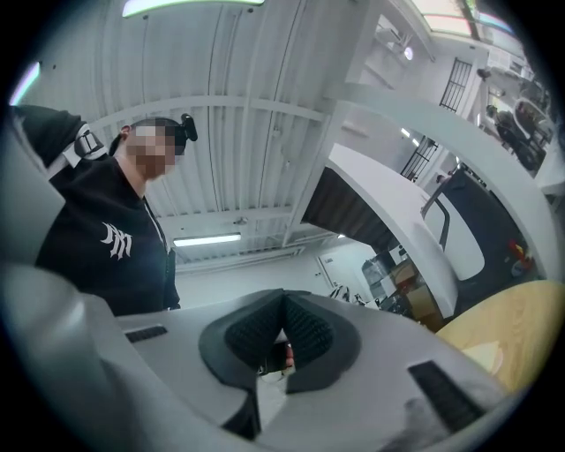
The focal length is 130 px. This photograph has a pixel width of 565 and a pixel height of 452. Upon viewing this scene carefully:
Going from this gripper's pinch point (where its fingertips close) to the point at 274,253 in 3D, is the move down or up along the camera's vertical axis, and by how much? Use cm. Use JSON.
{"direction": "down", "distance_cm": 69.5}

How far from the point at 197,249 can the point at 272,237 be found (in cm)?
175.6

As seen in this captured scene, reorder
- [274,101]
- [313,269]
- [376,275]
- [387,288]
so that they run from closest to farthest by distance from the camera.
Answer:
[274,101] < [387,288] < [376,275] < [313,269]

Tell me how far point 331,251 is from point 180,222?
393.2cm

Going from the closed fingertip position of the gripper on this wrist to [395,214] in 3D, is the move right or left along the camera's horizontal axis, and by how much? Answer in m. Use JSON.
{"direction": "right", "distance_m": 1.103}

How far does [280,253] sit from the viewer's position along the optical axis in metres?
3.299

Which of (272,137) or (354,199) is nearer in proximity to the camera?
(272,137)

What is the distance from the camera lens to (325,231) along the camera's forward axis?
3465 mm

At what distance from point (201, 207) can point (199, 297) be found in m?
2.069

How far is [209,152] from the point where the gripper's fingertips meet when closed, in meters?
1.770

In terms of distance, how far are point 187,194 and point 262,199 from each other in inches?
45.99

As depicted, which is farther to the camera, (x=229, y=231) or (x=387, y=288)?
(x=229, y=231)

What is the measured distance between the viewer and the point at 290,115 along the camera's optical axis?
4.331ft

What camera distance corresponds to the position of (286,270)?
333.1cm

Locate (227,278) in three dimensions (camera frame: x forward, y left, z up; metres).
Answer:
(2.893, 1.317, -1.303)

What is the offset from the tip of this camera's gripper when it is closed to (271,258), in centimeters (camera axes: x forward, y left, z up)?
(324.6, 28.9, -83.9)

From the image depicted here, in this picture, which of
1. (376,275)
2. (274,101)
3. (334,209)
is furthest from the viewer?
(334,209)

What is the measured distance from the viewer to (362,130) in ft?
12.495

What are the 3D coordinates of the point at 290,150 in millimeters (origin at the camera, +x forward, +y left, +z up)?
(1681, -96, 996)

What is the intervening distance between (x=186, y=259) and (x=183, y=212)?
5.237 ft

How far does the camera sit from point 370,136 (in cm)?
400.8

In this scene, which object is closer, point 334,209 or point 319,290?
point 334,209

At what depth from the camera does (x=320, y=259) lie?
3727mm

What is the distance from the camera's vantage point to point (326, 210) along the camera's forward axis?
2523 millimetres

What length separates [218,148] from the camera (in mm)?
1367

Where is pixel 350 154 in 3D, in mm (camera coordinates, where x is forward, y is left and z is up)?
(2193, -1261, 1293)

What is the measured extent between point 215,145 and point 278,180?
3.339 ft
